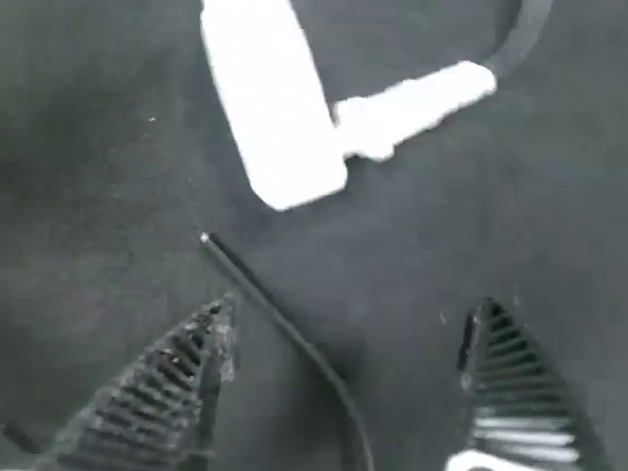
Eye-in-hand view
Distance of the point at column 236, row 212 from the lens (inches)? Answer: 6.3
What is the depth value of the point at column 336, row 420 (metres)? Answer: 0.182
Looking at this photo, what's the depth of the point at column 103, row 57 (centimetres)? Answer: 14.5
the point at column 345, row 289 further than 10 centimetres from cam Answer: yes
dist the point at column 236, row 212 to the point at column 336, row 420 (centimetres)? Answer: 8.1
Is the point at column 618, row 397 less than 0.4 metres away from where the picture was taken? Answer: yes
